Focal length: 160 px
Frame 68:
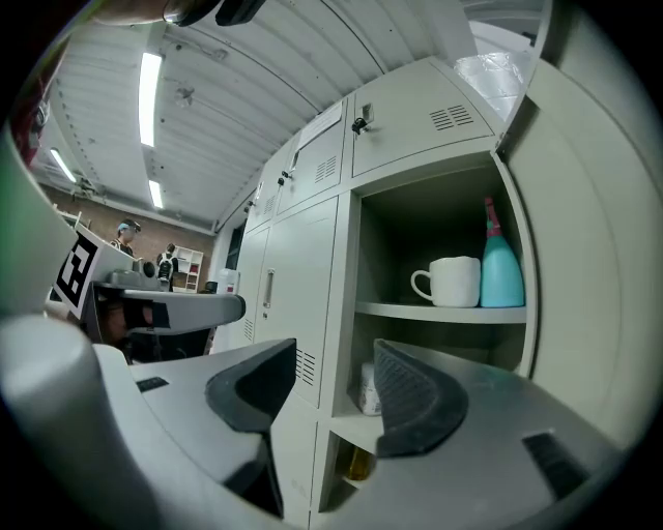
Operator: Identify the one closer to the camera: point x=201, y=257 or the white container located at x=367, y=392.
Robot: the white container located at x=367, y=392
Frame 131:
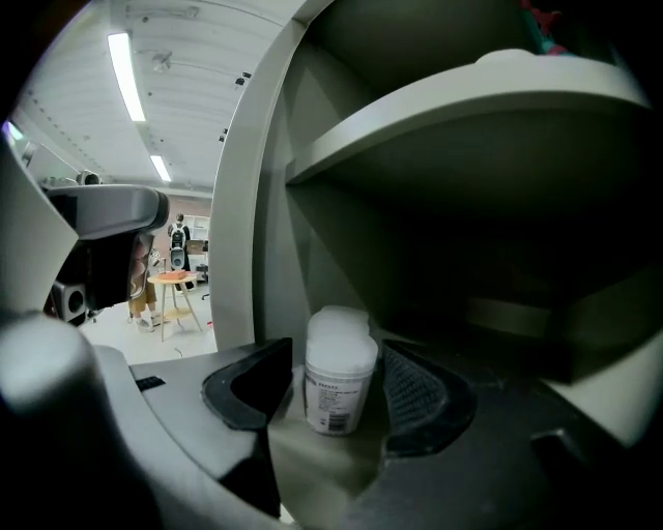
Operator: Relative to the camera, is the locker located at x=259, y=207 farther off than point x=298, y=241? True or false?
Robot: false
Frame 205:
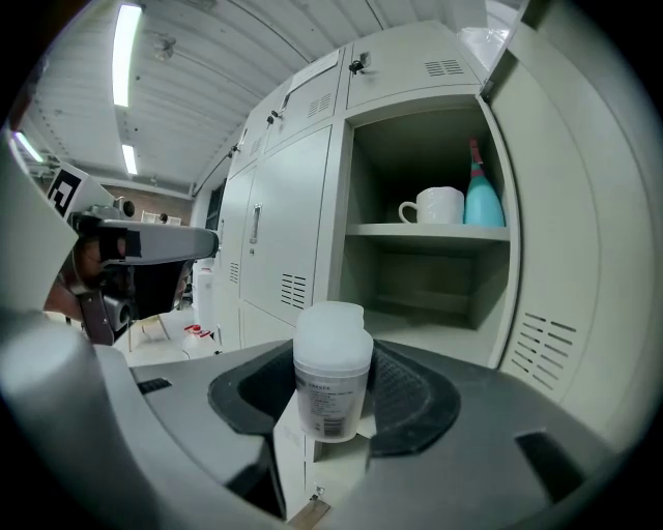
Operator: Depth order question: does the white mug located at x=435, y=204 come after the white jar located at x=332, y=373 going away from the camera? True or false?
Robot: true
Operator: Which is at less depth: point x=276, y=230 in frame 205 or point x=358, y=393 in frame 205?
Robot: point x=358, y=393 in frame 205
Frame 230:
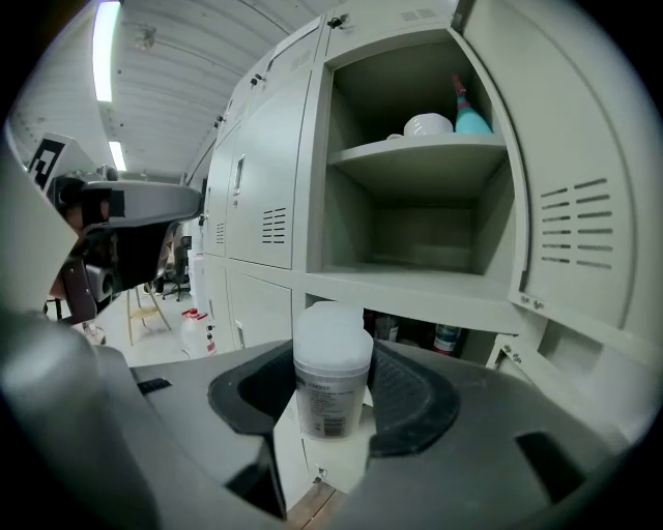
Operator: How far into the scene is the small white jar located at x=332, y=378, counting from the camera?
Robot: 7.1 centimetres
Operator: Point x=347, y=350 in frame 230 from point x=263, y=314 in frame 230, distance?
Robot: 28.0 centimetres
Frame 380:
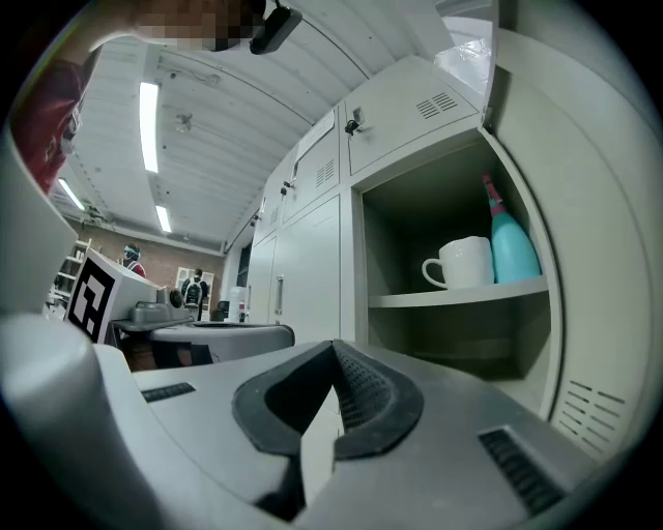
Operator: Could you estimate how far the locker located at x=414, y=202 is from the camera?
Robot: 31.4 centimetres
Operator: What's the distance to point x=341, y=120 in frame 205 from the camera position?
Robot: 24.8 centimetres
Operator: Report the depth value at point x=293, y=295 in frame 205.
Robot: 29.6 centimetres
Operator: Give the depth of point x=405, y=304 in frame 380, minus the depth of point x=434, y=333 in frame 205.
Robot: -6.9 centimetres
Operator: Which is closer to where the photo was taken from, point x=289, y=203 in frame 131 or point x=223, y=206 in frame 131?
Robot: point x=223, y=206 in frame 131
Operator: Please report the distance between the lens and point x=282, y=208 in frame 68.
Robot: 46.4 centimetres
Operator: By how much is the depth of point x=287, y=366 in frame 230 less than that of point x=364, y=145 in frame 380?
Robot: 21.0 centimetres
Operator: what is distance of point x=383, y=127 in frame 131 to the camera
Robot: 5.5 centimetres
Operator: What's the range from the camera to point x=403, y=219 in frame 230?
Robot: 51.1 centimetres
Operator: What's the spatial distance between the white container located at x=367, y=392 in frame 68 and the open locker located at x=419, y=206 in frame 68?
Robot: 37.3 centimetres
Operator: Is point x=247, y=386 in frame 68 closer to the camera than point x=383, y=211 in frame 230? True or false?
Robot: true
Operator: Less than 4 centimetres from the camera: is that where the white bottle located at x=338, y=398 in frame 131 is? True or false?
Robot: false
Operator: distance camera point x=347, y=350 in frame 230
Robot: 7.7 centimetres
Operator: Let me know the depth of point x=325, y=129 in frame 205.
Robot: 27.1 centimetres
